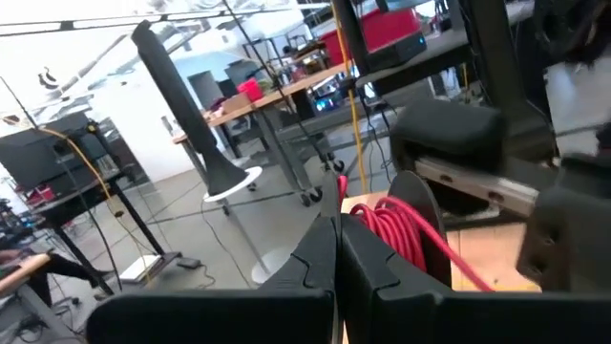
Please tell me the depth of the spot at (494, 71) as seen from the camera. A rough figure will do.
Answer: 0.4 meters
Answer this for the image: the spot at (195, 249) closer to the camera than the spot at (218, 25)? Answer yes or no.
Answer: yes
Based on this photo, what's the distance between the spot at (554, 215) and the spot at (169, 127)? A rough figure will do.
Answer: 6.3 meters
What distance separates the spot at (260, 281) from the camera? A rough figure will do.
Answer: 2.0 meters
